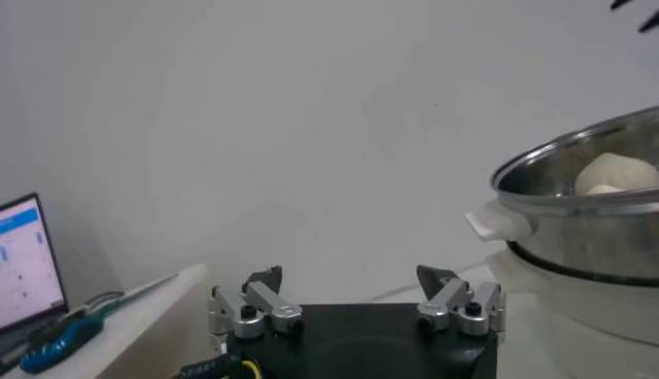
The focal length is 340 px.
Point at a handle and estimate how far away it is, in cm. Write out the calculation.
Pixel: (497, 224)
Endpoints: (478, 235), (518, 213)
Apparent size = √((518 − 478)² + (235 − 213)²) = 46 px
Physical size ≈ 4.1 cm
Distance from the camera = focal length × physical size ÷ apparent size = 340 × 4.1 ÷ 46 = 30.3 cm
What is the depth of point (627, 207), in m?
0.226
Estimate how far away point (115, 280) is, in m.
0.729
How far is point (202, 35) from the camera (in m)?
0.638
